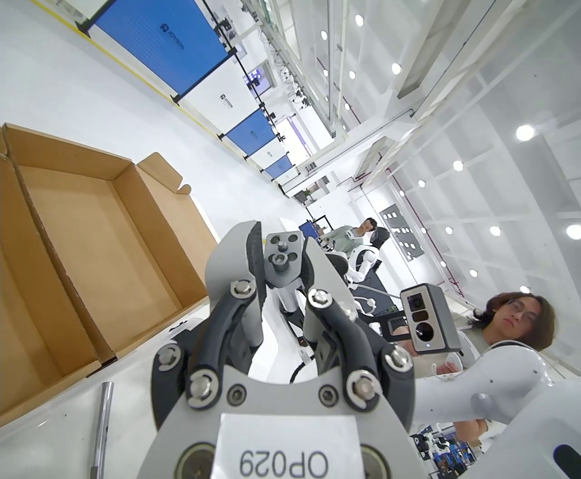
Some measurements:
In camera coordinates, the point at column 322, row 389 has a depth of 0.2 feet.
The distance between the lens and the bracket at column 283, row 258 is 0.4 feet.
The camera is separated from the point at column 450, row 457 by 12.9 feet.
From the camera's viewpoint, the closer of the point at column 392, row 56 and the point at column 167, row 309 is the point at column 167, row 309.
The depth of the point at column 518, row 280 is 15.0 feet.
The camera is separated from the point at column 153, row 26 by 6.9 feet.
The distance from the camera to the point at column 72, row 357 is 0.7 feet.
